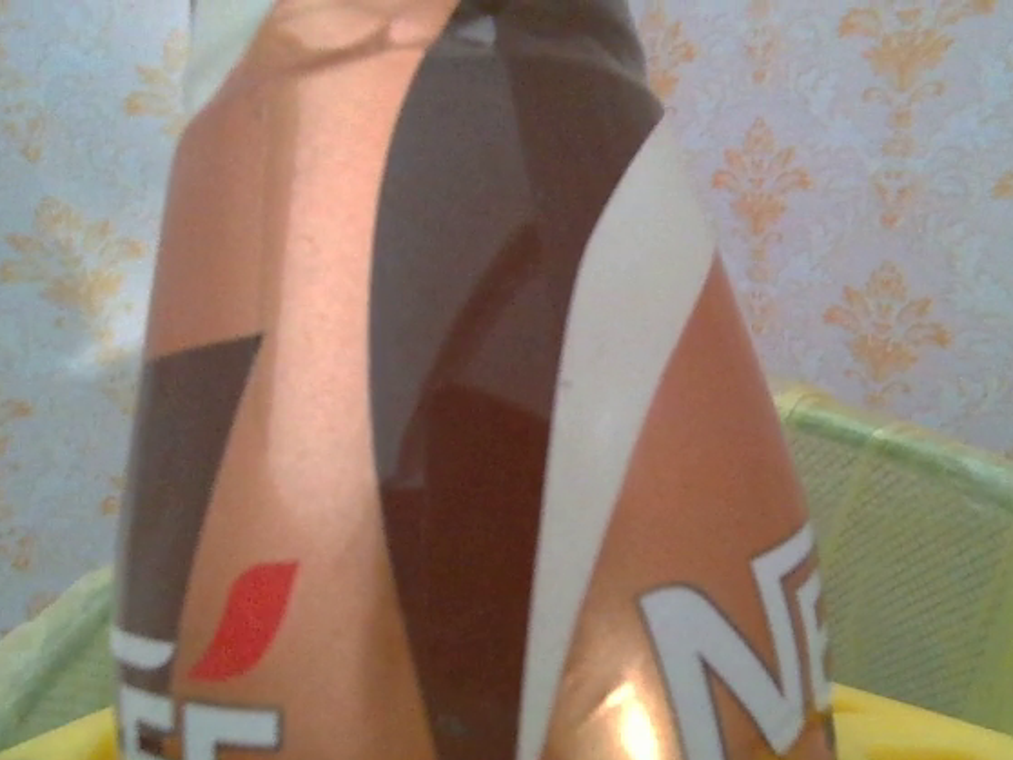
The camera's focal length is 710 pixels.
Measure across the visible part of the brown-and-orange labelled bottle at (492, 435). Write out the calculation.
Actual size ≈ 5.6 cm
Opposite edges: (135, 435), (779, 435)
Apparent size = 779 - 135 = 644 px
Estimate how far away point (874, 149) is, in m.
0.294
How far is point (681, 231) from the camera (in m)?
0.063
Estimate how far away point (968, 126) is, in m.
0.262
